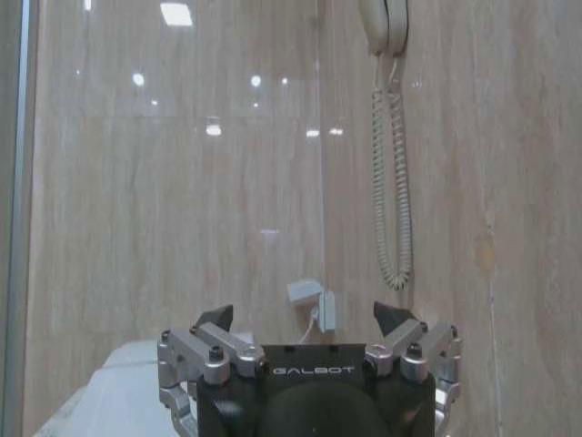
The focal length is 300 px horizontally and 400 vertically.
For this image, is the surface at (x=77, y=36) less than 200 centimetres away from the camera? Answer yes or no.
Yes.
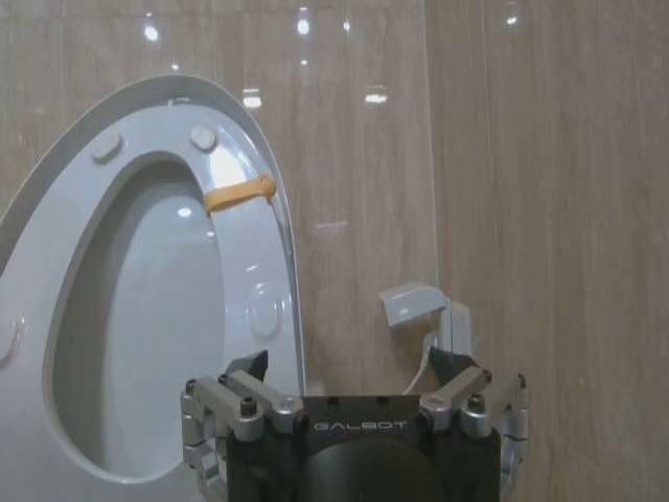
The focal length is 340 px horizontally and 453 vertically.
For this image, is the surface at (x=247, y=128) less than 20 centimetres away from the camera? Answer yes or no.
No.
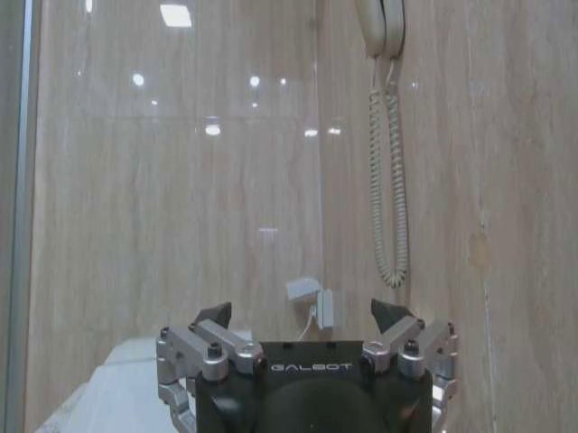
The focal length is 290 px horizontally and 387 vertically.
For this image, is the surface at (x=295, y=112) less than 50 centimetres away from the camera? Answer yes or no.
No.
